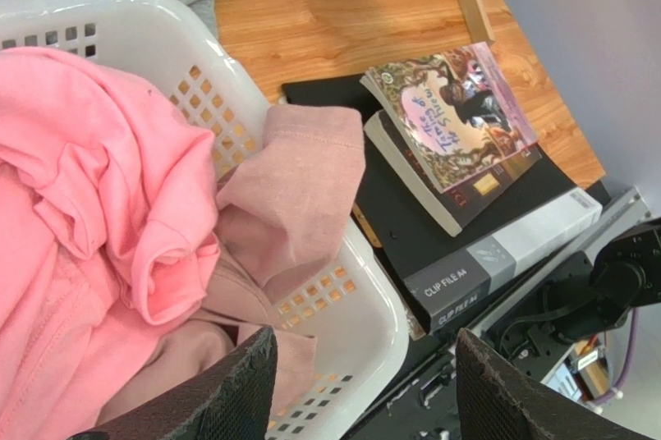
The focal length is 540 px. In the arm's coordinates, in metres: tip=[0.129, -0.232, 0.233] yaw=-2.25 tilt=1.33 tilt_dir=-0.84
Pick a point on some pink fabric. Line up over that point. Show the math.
Pink fabric: at (26, 245)
Where the gripper would land: (170, 427)
Offset right in the image: about -0.093 m
Offset up in the image: about 0.064 m
Image right, in the arm's axes = (cos(yaw), sin(yaw)) = (cos(-2.25), sin(-2.25)) = (-0.628, -0.778)
Image up, in the arm's axes = (-sin(yaw), cos(yaw)) = (0.778, -0.628)
Move = offset right * image right + offset up * image up = -0.093 * (-0.628, -0.778) + 0.064 * (0.778, -0.628) = (0.108, 0.032) m
Goal = tip + move = (0.129, -0.232) + (0.108, 0.032) = (0.237, -0.200) m
Distance to move = sqrt(0.108^2 + 0.032^2) = 0.113 m
Lined up before moving (within 0.02 m)? 0.113 >= 0.02, so no
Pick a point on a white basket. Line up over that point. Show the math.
White basket: at (114, 20)
Where the gripper would land: (170, 427)
Offset right in the image: about -0.083 m
Offset up in the image: about 0.193 m
Image right, in the arm's axes = (cos(yaw), sin(yaw)) = (cos(-2.25), sin(-2.25)) = (-0.628, -0.778)
Image up, in the arm's axes = (-sin(yaw), cos(yaw)) = (0.778, -0.628)
Move = offset right * image right + offset up * image up = -0.083 * (-0.628, -0.778) + 0.193 * (0.778, -0.628) = (0.202, -0.057) m
Goal = tip + move = (0.129, -0.232) + (0.202, -0.057) = (0.331, -0.289) m
Distance to move = sqrt(0.202^2 + (-0.057)^2) = 0.210 m
Lined up before moving (within 0.02 m)? 0.210 >= 0.02, so no
